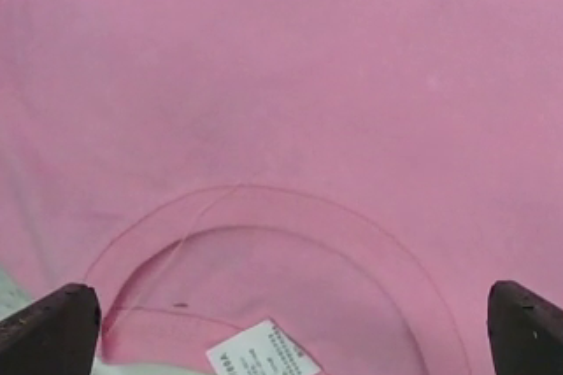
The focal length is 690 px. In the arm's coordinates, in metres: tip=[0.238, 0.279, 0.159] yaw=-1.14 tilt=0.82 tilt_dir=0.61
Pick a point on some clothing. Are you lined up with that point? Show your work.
Clothing: at (321, 60)
Where the gripper would land, going straight down: (365, 234)
Gap right in the image: about -0.018 m
Gap up in the image: about 0.072 m
Image right, in the arm's axes = (cos(yaw), sin(yaw)) = (cos(-1.14), sin(-1.14)) = (0.418, -0.909)
Image up, in the arm's axes = (-sin(yaw), cos(yaw)) = (0.909, 0.418)
Move = gap right * image right + gap up * image up = -0.018 * (0.418, -0.909) + 0.072 * (0.909, 0.418) = (0.058, 0.046) m
Target = tip + move = (0.238, 0.279) + (0.058, 0.046) = (0.296, 0.325) m
Length of the move = sqrt(0.058^2 + 0.046^2) = 0.074 m
Lined up (within 0.02 m)? 0.074 >= 0.02, so no
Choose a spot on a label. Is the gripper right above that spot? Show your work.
Label: at (260, 361)
Where the gripper would land, going straight down: (365, 234)
Gap right in the image: about -0.046 m
Gap up in the image: about -0.056 m
Image right, in the arm's axes = (cos(yaw), sin(yaw)) = (cos(-1.14), sin(-1.14)) = (0.418, -0.909)
Image up, in the arm's axes = (-sin(yaw), cos(yaw)) = (0.909, 0.418)
Move = gap right * image right + gap up * image up = -0.046 * (0.418, -0.909) + (-0.056) * (0.909, 0.418) = (-0.070, 0.018) m
Target = tip + move = (0.238, 0.279) + (-0.070, 0.018) = (0.168, 0.297) m
Length of the move = sqrt((-0.070)^2 + 0.018^2) = 0.072 m
Lined up (within 0.02 m)? 0.072 >= 0.02, so no
